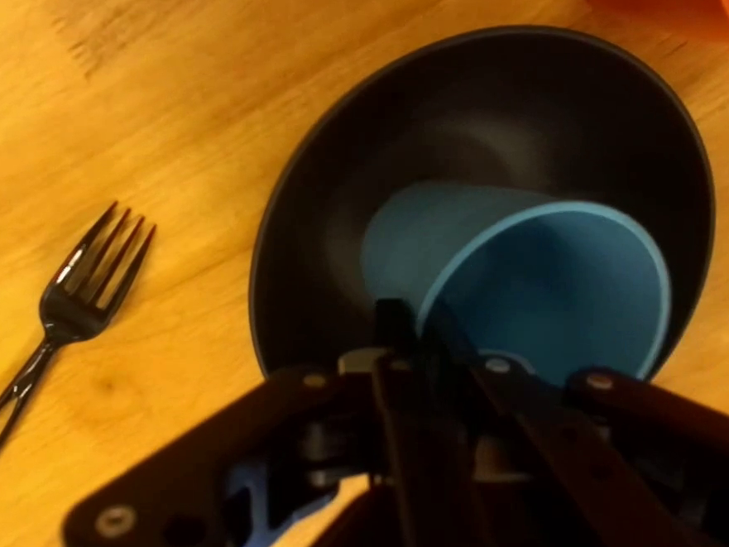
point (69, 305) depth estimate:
23 centimeters
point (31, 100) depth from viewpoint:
22 centimeters
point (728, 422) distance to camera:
12 centimeters
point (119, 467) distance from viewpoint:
29 centimeters
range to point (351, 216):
26 centimeters
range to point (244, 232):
26 centimeters
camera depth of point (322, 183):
23 centimeters
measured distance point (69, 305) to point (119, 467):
10 centimeters
